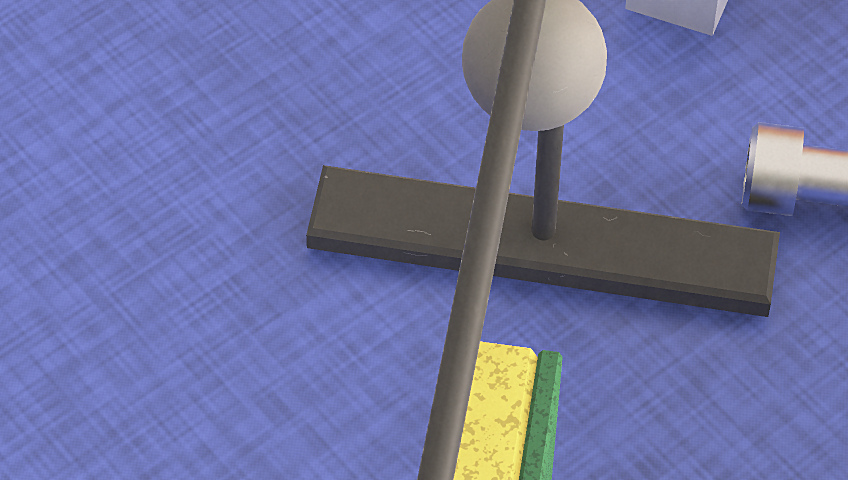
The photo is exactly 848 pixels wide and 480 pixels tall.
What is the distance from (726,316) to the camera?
0.967m

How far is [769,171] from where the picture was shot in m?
0.968

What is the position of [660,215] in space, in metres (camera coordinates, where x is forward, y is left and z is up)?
(0.977, -0.081, 0.008)

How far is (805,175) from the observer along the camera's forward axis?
973mm

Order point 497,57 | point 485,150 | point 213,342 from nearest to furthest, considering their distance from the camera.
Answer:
point 485,150 → point 497,57 → point 213,342

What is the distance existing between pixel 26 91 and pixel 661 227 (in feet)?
0.768

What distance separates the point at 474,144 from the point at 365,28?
0.065 meters

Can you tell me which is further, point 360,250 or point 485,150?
point 360,250

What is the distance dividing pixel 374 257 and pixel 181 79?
10.5 cm

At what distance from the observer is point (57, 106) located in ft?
3.332

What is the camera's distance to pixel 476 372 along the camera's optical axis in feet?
2.276

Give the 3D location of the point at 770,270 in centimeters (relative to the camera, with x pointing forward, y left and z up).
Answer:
(96.4, -11.8, -1.0)

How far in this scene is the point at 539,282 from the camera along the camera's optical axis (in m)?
0.972

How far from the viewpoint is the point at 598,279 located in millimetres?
964

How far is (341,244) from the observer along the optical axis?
3.195 feet

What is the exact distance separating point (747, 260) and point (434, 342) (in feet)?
0.362

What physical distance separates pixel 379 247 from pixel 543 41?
0.739 ft

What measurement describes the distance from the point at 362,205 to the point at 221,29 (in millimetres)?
102

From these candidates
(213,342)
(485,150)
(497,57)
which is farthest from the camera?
(213,342)

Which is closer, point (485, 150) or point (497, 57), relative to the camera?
point (485, 150)

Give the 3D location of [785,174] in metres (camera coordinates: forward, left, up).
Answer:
(0.967, -0.123, 0.022)

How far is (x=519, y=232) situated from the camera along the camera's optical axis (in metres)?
0.972
